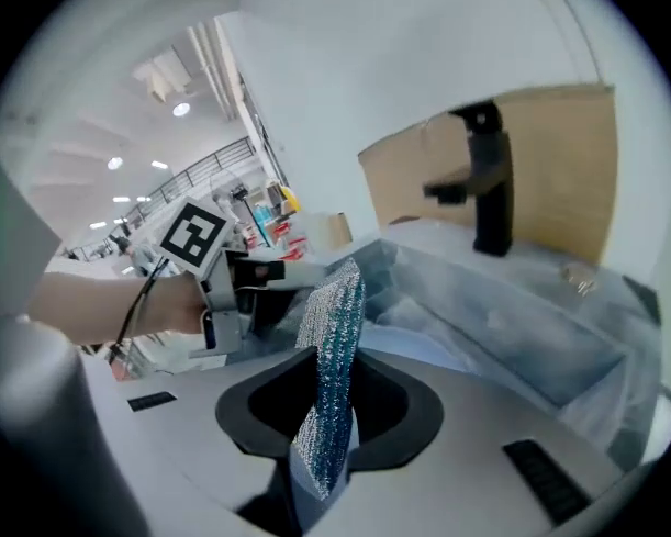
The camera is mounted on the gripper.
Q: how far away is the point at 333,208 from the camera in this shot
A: 100.7 cm
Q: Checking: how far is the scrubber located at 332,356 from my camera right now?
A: 9.1 cm
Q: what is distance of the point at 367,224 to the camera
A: 73.4 cm
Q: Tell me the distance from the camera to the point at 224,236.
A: 14.3 cm
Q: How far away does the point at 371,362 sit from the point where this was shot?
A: 8.0 cm
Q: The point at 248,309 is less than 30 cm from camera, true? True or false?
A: true
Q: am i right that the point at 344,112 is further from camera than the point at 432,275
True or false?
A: true
